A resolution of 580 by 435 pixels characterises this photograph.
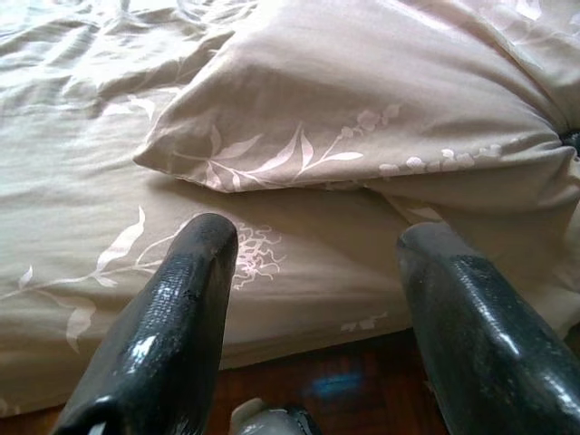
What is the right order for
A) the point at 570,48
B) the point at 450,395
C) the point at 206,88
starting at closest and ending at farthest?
the point at 450,395
the point at 570,48
the point at 206,88

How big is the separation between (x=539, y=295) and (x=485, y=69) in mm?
188

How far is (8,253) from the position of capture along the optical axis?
323 mm

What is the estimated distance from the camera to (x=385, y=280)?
12.95 inches

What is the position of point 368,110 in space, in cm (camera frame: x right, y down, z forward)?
(6.2, -8.2, 28.1)

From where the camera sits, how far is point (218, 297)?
8.2cm

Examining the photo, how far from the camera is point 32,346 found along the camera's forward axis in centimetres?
31.2

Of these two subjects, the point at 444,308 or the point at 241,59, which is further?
the point at 241,59

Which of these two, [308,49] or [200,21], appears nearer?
[308,49]

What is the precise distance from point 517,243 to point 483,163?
0.081 metres

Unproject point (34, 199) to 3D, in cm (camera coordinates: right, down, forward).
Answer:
(-24.4, -1.5, 34.8)

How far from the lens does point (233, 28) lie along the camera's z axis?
0.450m

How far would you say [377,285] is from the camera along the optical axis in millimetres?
329

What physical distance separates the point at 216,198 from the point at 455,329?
29.9 cm

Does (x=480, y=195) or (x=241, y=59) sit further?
(x=241, y=59)

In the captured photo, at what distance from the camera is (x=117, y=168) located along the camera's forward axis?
36.6 centimetres

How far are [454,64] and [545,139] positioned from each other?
8.4 centimetres

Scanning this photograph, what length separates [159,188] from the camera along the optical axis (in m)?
0.354

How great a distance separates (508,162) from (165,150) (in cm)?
28.7

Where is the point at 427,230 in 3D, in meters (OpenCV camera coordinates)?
(0.036, 0.004, 0.094)

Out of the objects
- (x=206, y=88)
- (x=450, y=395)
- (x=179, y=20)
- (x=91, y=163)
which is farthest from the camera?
(x=179, y=20)

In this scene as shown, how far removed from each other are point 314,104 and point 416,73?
81mm

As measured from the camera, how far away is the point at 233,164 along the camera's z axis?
32.8 cm
